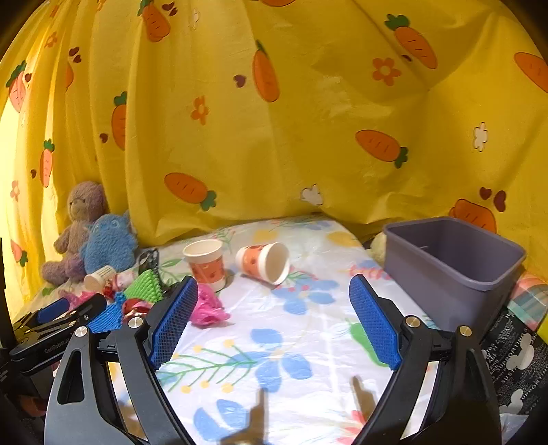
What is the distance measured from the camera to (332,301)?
0.289m

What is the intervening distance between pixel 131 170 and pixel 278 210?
15.81 inches

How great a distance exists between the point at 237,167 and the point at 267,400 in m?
0.470

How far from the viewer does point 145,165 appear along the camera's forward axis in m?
0.458

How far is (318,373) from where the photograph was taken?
18.4 centimetres

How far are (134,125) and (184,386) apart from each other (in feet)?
1.763

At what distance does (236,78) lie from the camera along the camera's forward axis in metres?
0.374

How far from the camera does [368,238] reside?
0.590 m

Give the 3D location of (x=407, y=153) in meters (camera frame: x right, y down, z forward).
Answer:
(0.386, -0.202, 0.490)

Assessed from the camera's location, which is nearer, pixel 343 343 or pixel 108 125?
pixel 343 343

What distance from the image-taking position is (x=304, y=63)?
449 millimetres

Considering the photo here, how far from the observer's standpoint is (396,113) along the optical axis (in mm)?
446

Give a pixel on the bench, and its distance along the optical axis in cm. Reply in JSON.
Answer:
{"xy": [290, 342], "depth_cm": 23.4}

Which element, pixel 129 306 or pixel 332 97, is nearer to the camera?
pixel 129 306

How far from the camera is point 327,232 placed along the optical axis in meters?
0.469

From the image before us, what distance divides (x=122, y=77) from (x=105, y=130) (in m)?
0.165

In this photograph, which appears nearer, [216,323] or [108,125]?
[216,323]

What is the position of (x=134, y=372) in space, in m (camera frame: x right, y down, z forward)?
(-0.043, 0.047, 0.043)
